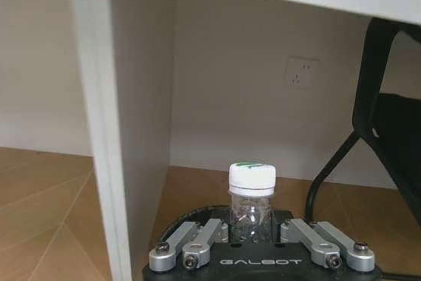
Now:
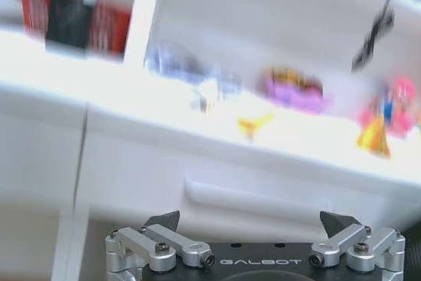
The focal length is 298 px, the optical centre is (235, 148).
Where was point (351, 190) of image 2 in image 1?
out of view
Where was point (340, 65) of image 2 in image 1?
out of view
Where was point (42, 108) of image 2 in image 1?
out of view
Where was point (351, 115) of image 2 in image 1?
out of view
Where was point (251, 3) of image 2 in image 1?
out of view
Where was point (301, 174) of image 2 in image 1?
out of view
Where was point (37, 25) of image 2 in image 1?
out of view
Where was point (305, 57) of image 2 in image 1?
out of view
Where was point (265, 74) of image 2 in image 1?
out of view
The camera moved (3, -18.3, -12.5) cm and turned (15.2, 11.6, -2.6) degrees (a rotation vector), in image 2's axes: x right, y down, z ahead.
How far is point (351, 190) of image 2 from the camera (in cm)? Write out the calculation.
Match in image 1: out of view, so can't triangulate
Depth ≈ 42.3 cm
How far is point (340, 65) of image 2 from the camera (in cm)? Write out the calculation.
Match in image 1: out of view, so can't triangulate
Depth ≈ 86.2 cm
